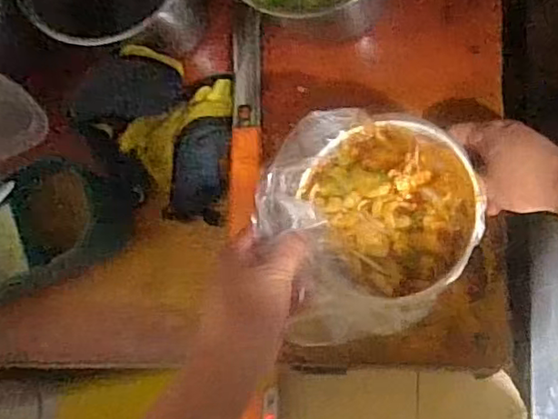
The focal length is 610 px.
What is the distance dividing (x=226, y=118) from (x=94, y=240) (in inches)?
6.20

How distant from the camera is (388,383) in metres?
1.27

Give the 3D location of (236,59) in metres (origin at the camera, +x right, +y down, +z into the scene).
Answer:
(-0.035, -0.136, 0.578)

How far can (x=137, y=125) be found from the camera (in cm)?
57.2

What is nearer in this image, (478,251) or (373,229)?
(373,229)

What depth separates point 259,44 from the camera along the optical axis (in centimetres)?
57.8

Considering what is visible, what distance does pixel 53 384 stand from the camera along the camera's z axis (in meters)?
0.60

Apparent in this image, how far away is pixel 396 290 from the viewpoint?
16.61 inches

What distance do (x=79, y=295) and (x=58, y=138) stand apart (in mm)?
137

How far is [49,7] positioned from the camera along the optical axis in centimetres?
57.2

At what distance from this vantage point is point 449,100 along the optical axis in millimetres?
513

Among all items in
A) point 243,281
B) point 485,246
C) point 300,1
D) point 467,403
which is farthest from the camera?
point 467,403

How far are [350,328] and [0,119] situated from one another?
0.37m

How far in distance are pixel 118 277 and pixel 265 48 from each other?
24.6cm

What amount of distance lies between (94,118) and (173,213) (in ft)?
0.34

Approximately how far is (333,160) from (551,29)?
1.150ft

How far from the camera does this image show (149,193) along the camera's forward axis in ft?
1.90

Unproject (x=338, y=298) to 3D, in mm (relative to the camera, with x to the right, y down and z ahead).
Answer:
(43, 63, 426)

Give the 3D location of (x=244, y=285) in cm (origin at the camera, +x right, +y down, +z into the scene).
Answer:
(-2.1, 5.2, 41.9)

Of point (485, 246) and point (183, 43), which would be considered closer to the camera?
point (485, 246)

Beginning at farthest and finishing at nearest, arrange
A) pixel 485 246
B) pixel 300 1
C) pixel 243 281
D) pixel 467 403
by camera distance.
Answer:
pixel 467 403, pixel 300 1, pixel 485 246, pixel 243 281

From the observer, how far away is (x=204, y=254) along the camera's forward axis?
0.57 metres

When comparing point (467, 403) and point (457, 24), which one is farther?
point (467, 403)
